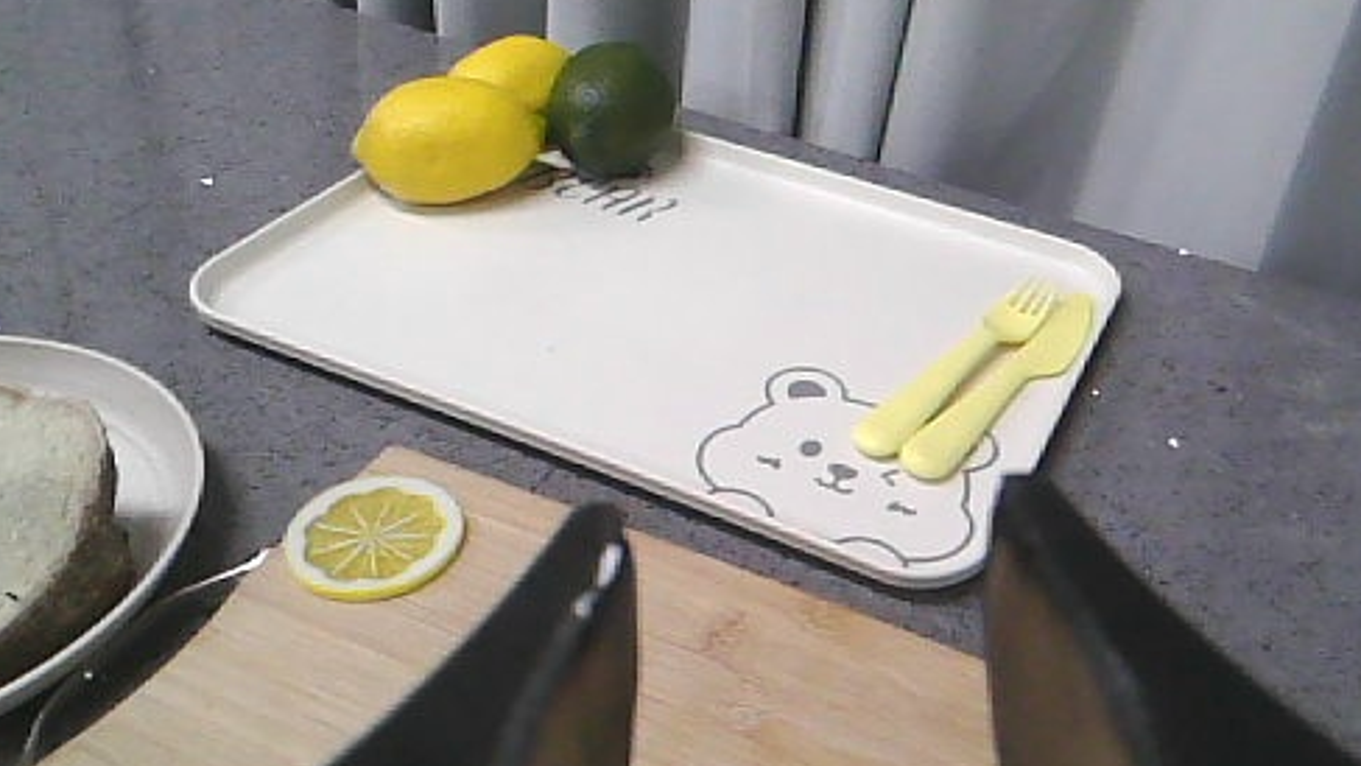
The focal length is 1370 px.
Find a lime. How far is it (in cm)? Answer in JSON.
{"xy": [610, 110], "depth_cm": 70.3}
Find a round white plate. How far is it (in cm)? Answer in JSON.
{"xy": [155, 443], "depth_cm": 50.9}
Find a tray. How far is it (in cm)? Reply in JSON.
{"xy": [688, 331], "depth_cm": 62.5}
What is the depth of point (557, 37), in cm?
86.1
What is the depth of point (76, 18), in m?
0.862
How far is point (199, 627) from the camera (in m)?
0.456
